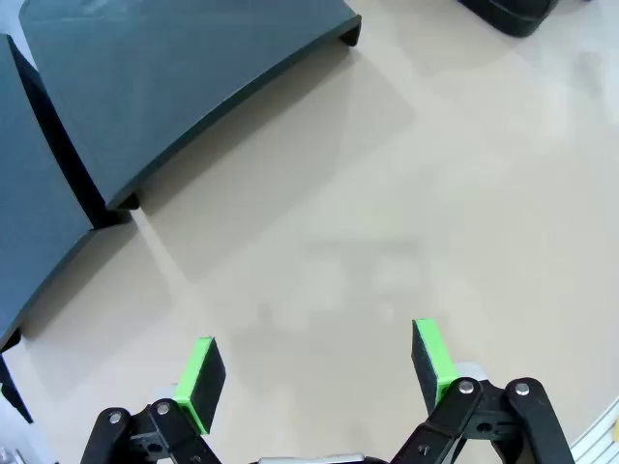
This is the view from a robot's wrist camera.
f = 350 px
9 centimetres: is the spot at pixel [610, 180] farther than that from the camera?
Yes
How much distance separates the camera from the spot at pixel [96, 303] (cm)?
27.7 centimetres
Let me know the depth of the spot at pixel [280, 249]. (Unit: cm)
25.5 centimetres
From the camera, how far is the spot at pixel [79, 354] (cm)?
27.6 centimetres
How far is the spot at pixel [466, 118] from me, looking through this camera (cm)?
24.2 centimetres
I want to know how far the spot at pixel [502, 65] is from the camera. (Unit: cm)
24.1 centimetres
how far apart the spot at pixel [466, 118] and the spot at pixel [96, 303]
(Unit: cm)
35.1 centimetres
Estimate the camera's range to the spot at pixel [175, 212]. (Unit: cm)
27.1 centimetres
